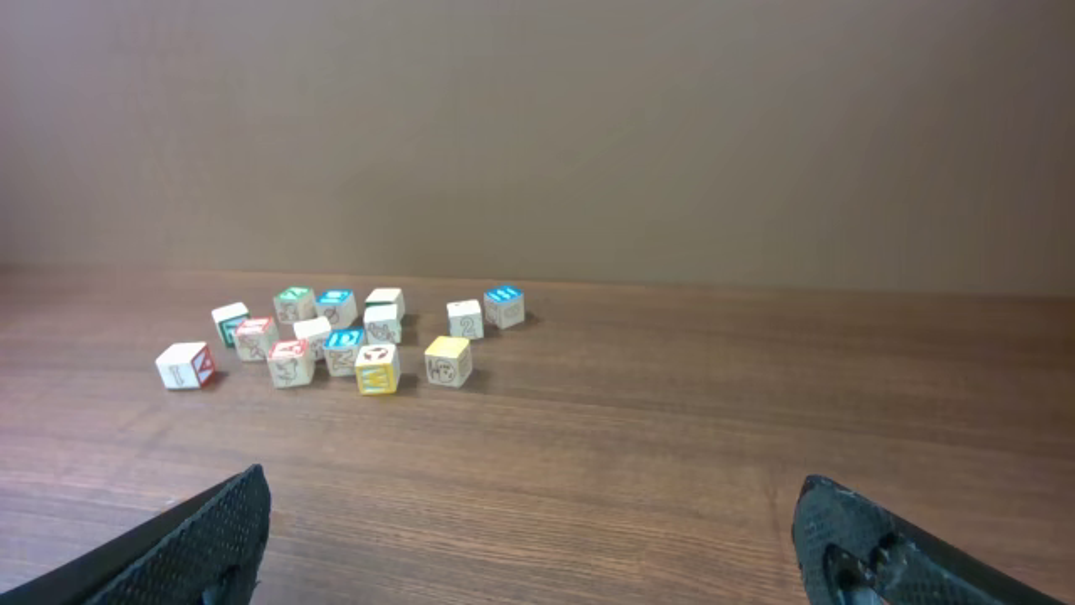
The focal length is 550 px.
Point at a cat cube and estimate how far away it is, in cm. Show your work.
Pixel: (185, 363)
Edge pixels: (184, 343), (187, 388)
Size in the image = √((187 − 184)² + (388 − 343)²) = 45 px
Real size ≈ 3.9 cm
Distance = focal length × real size ÷ size in the image = 550 × 3.9 ÷ 45 = 47.7 cm
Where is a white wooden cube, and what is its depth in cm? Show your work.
Pixel: (289, 353)
Edge pixels: (289, 342), (292, 386)
Size in the image = √((292 − 289)² + (386 − 342)²) = 44 px
Real size ≈ 3.8 cm
Distance = focal length × real size ÷ size in the image = 550 × 3.8 ÷ 44 = 47.5 cm
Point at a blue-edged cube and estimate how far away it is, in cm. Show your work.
Pixel: (345, 341)
Edge pixels: (344, 330), (344, 375)
Size in the image = 375 − 330 = 45 px
Real size ≈ 3.9 cm
Distance = focal length × real size ÷ size in the image = 550 × 3.9 ÷ 45 = 47.7 cm
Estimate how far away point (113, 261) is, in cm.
77.4
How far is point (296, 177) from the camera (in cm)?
65.6
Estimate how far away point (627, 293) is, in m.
0.607
